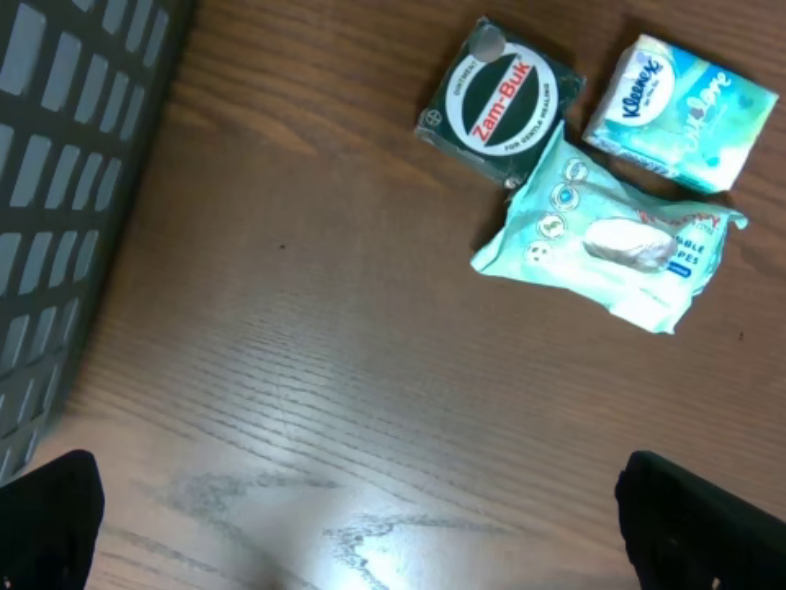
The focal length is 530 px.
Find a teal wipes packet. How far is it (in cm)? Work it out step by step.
Position in the image: (600, 240)
Edges: (514, 195), (703, 289)
Size in pixels = √((703 − 514)² + (289 − 195)²) = 211 px
True size ≈ 10.4 cm
Depth = focal length × true size / size in pixels = 530 × 10.4 / 211 = 26.1 cm
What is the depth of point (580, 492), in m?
0.31
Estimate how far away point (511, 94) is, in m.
0.27
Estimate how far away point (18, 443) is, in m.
0.26
